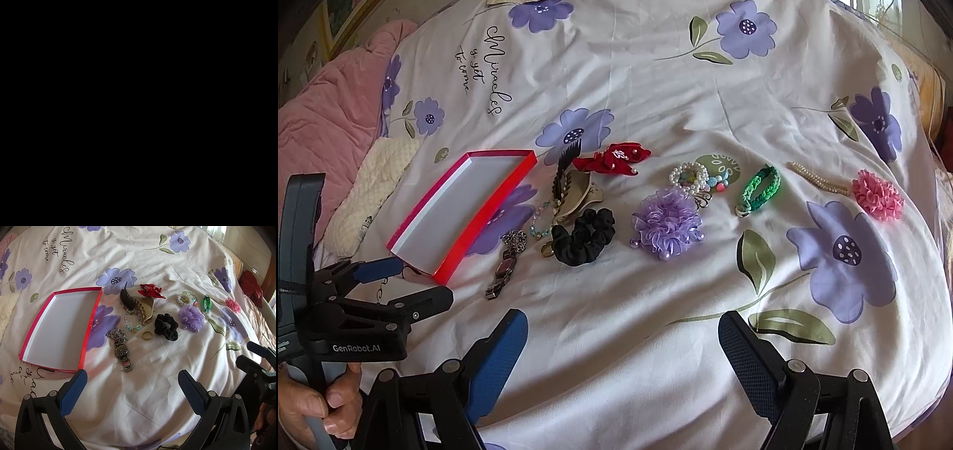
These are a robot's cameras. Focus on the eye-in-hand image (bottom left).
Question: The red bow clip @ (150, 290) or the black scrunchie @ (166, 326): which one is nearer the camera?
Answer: black scrunchie

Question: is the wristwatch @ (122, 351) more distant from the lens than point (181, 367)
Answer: Yes.

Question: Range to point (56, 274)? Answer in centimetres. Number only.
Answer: 34.1

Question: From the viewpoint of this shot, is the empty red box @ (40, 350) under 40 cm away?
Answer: Yes.

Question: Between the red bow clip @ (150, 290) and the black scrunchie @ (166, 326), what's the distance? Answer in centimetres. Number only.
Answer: 13.3

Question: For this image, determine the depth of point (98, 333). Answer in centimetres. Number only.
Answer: 26.6

